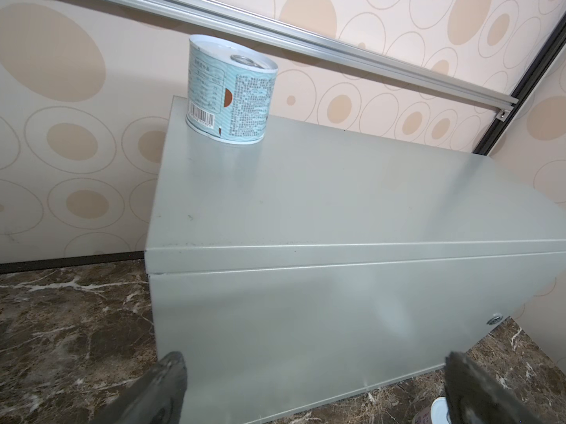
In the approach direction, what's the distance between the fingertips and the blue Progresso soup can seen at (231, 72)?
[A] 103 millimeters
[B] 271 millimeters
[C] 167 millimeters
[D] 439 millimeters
C

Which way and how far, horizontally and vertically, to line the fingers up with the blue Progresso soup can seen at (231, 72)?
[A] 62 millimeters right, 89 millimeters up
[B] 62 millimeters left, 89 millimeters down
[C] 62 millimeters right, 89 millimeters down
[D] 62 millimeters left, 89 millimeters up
D

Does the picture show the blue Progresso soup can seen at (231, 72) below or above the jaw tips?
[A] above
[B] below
A

